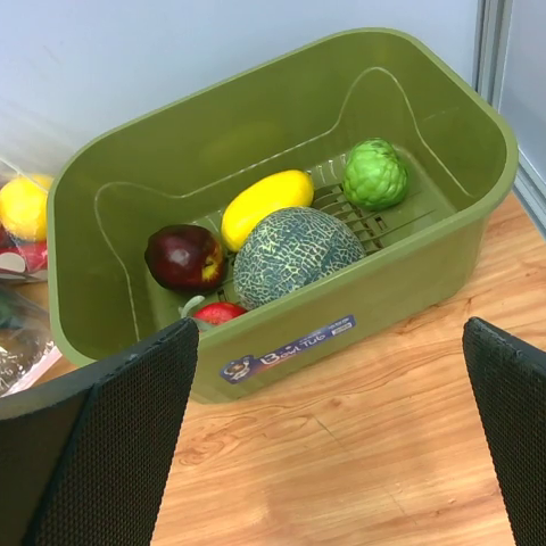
**Does the green tub seen at (283, 102) appear on the left or right relative to the tool tip?**
Left

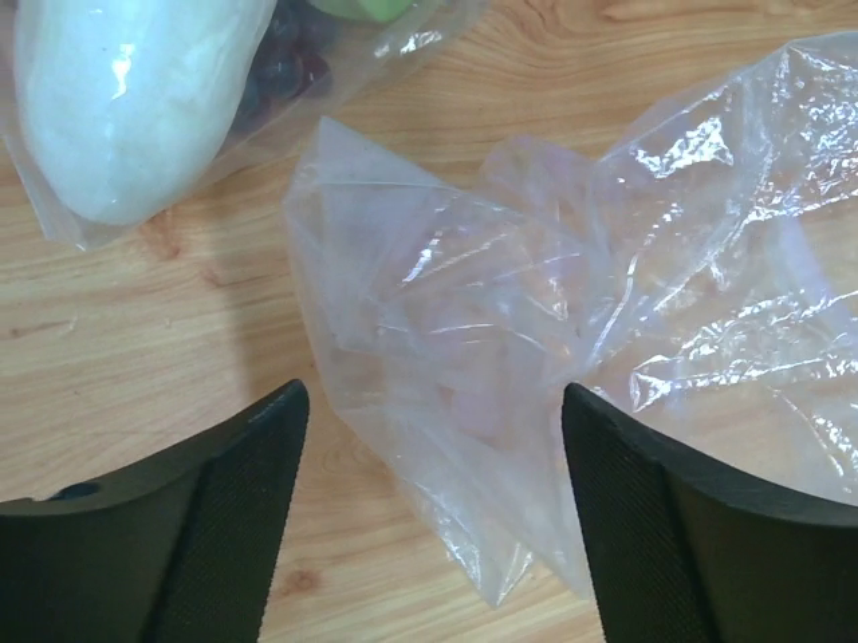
**Does the bag seen at (457, 402) appear on the left or right relative to the tool tip?**
Right

